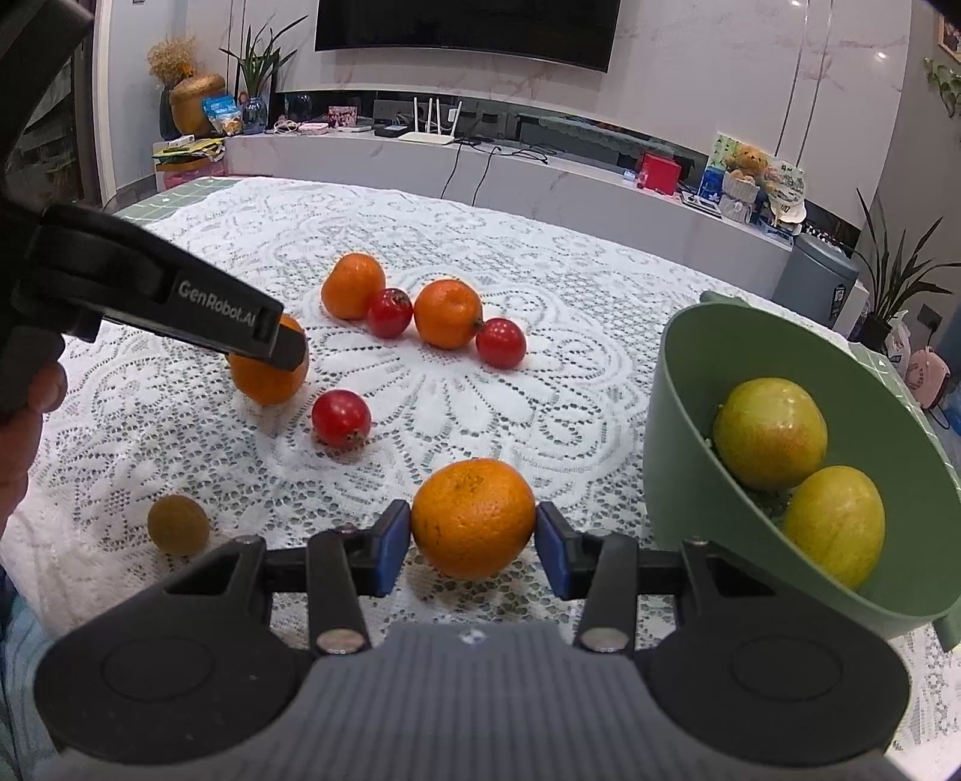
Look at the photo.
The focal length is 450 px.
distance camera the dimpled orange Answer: Approximately 13.2 cm
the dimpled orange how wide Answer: Approximately 4.0 cm
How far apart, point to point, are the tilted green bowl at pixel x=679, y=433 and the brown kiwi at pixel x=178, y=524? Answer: Approximately 19.0 cm
